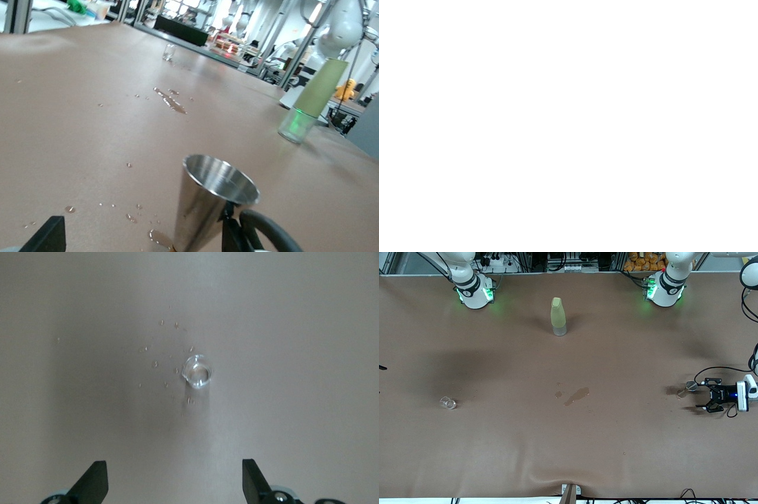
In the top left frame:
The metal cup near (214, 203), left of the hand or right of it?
right
